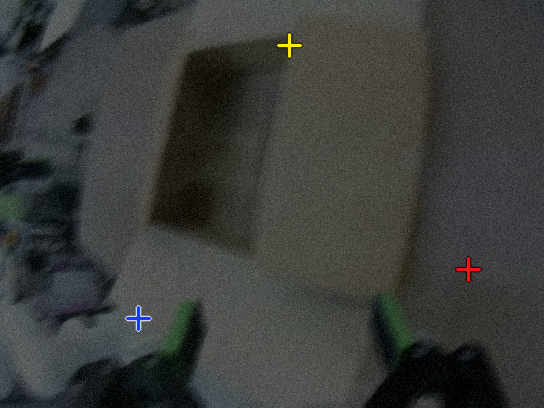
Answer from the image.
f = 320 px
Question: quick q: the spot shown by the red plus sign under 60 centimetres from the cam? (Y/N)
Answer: Y.

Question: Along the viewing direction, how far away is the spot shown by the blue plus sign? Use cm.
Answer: 38

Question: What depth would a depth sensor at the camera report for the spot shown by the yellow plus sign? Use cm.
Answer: 35

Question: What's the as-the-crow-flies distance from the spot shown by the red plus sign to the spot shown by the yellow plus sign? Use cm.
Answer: 33

